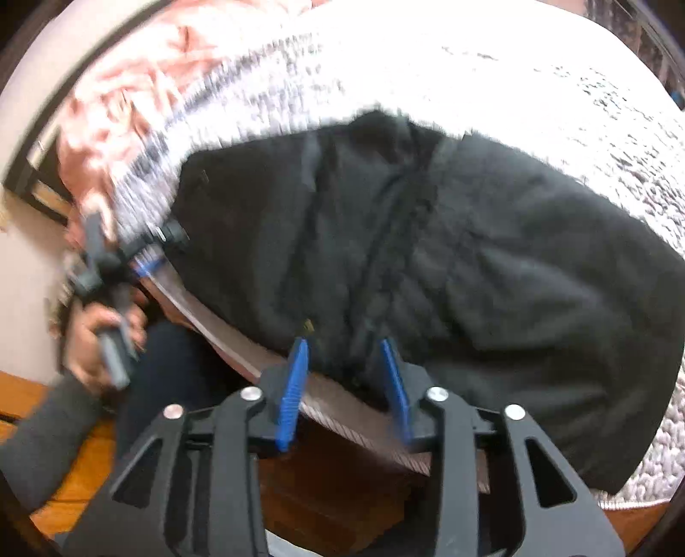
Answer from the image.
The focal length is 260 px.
the pants @ [428, 266] to point [275, 320] dist: 5.2 inches
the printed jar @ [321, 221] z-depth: not in the image
depth reading for point [287, 294]: 8.6 inches
